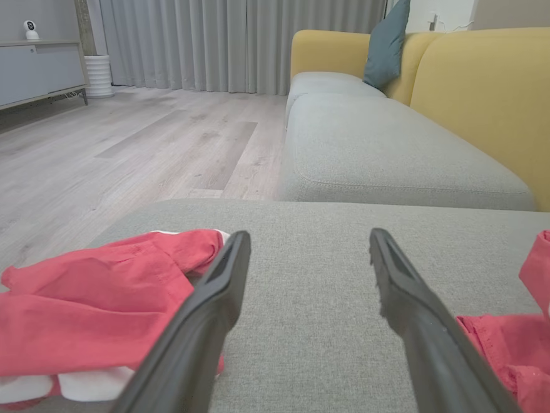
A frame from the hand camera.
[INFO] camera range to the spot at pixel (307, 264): 31.4 centimeters
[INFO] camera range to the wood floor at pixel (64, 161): 159.4 centimeters
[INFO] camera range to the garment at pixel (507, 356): 18.7 centimeters
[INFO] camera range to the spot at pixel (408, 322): 7.2 centimeters
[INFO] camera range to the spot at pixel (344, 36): 250.3 centimeters
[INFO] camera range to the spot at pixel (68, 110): 257.7 centimeters
